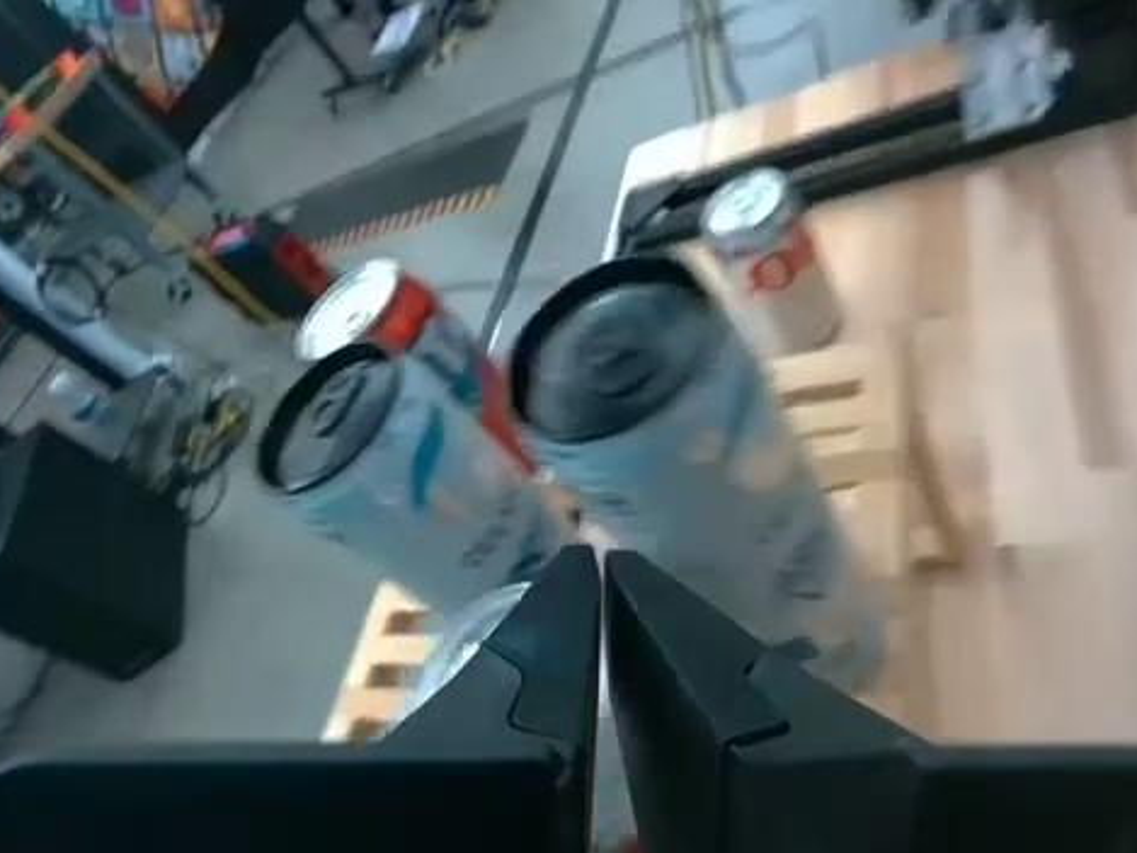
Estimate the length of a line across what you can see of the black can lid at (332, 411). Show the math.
Actual span ≈ 5.0 cm
Endpoints: (264, 480), (389, 355)
Apparent span = √((389 - 264)² + (480 - 355)²) = 177 px
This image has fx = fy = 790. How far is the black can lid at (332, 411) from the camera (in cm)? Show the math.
Depth = focal length · actual span / apparent span = 790 · 5.0 / 177 = 22.3 cm
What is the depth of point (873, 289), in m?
0.564
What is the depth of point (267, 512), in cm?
240.7
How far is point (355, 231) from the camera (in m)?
3.261
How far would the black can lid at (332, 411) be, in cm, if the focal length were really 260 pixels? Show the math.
Depth = focal length · actual span / apparent span = 260 · 5.0 / 177 = 7.3 cm
